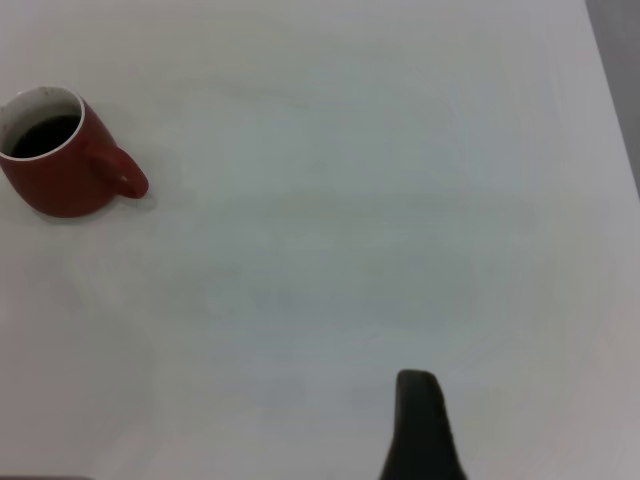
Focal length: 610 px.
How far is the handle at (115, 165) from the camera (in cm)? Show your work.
Physical size: about 6.1 cm
Opposite edges: (98, 145), (142, 196)
Apparent size = sqrt((142 - 98)^2 + (196 - 145)^2) = 67 px
Depth = focal length * physical size / apparent size = 610 * 6.1 / 67 = 55.5 cm
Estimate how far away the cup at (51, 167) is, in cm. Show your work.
Physical size: about 9.7 cm
Opposite edges: (19, 194), (104, 126)
Apparent size = sqrt((104 - 19)^2 + (194 - 126)^2) = 109 px
Depth = focal length * physical size / apparent size = 610 * 9.7 / 109 = 54.3 cm
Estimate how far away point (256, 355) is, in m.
0.499
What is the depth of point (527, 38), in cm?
66.8
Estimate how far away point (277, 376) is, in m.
0.490
